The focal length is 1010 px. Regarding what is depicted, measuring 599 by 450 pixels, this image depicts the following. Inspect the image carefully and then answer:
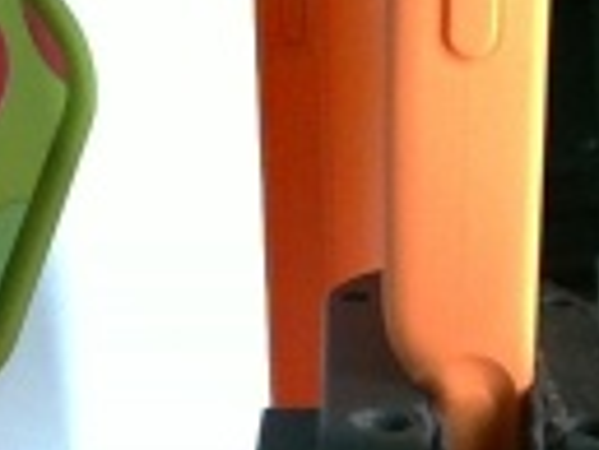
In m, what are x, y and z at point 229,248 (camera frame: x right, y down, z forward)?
(-0.019, 0.007, 0.278)

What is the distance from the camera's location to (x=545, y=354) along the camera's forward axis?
0.277 ft

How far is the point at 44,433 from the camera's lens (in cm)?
18.8

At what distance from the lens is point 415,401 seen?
78 millimetres

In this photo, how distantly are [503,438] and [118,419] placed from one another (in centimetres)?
14.7

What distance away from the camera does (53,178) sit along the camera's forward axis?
175 millimetres

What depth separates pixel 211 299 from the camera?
264 millimetres

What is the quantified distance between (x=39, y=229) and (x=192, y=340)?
8.7 centimetres

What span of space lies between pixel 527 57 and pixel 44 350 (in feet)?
0.458

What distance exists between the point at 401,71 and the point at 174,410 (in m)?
0.178

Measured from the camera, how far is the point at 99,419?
207 mm

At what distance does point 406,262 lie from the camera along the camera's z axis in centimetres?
7.7

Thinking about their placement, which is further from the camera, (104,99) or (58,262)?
(104,99)

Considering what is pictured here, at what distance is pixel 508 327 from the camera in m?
0.077

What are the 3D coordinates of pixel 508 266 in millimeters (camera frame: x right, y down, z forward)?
(16, 3, 76)

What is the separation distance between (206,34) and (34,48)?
0.331ft

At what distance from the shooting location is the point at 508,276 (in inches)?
3.00

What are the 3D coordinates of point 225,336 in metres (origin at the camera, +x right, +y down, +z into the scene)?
(-0.019, 0.030, 0.268)

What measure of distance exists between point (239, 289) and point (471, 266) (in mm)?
206
